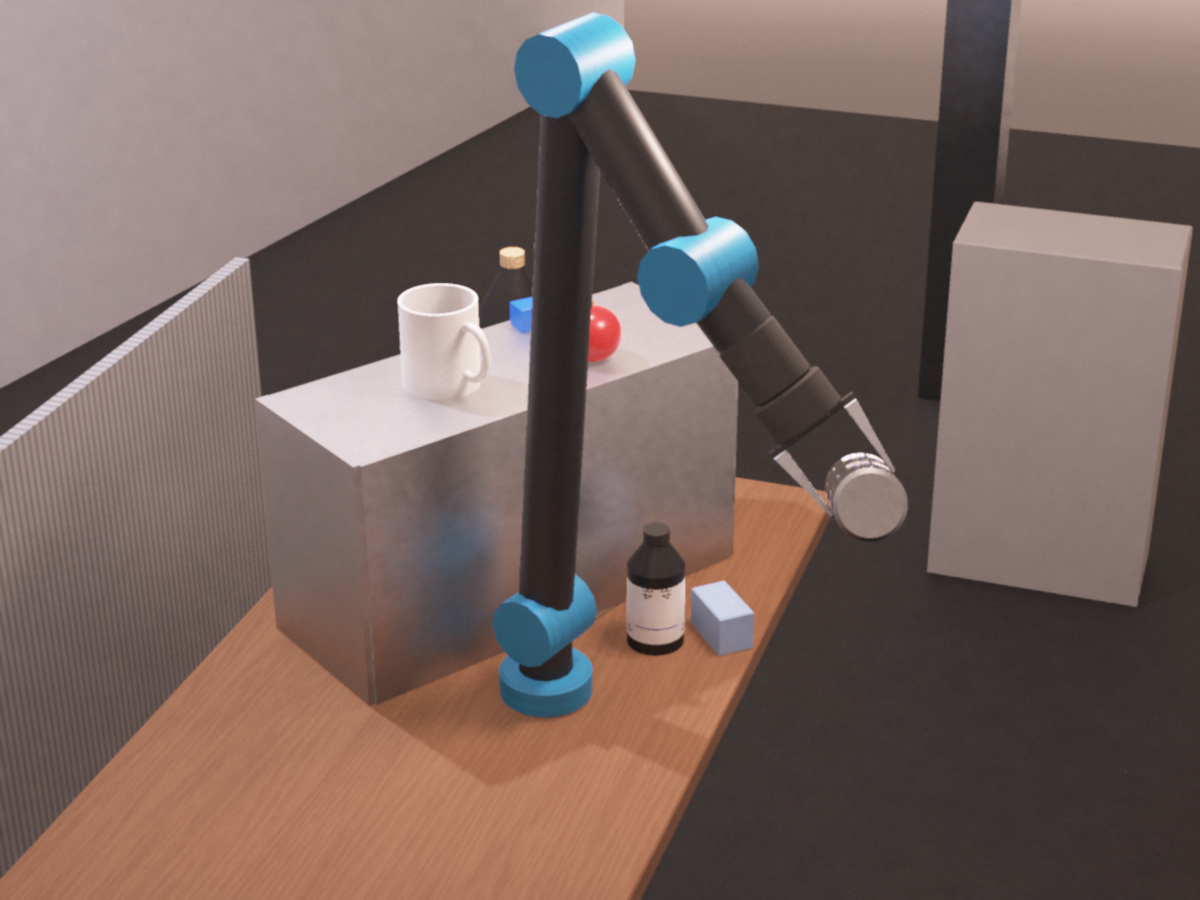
How far off is the can at (865, 497) from the block at (722, 618), in centimetres? No need to be exact. Number only. 50
The block at (722, 618): how much farther than the can at (865, 497), in centimetres? No need to be exact. Number only. 46
Let me check the distance from the point at (702, 252) to the point at (323, 617). Use centimetres. No need to be exact. Number only. 68
Estimate how far from the lens the point at (534, 643) is. Use centimetres. No need to be exact. Number only. 217
Tell me the distance from the camera to the bottle at (655, 594). Use centimetres. No need to be exact. Number only. 228
Does the point at (323, 617) lie beyond 100 centimeters of the camera? yes
The point at (90, 522) and the point at (231, 69): which of them is farther from the lens? point at (231, 69)
how far the bottle at (655, 594) from the mug at (441, 342)
Use centimetres. No need to be exact. Number only. 36
